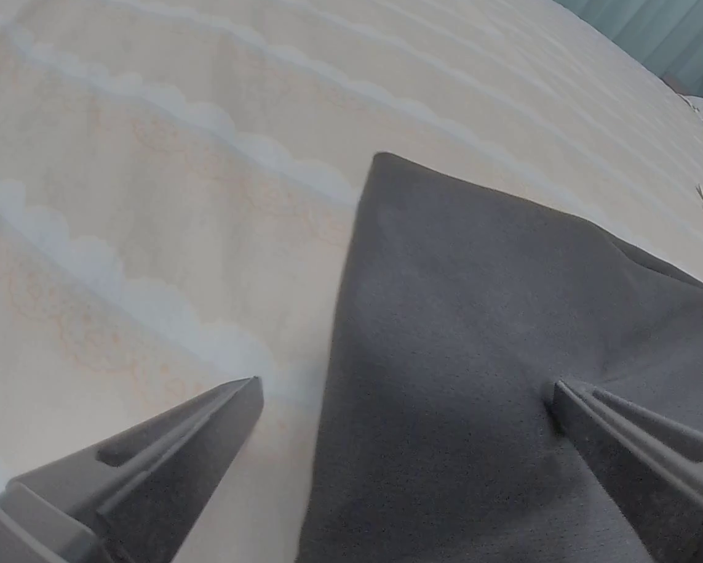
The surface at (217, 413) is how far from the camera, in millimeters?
77 mm.

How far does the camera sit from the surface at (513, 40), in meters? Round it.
0.28 m.

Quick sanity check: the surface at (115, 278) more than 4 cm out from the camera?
Yes.

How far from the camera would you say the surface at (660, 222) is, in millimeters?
199 mm.

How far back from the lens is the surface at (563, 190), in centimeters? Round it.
17 cm.

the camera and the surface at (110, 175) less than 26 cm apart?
Yes.

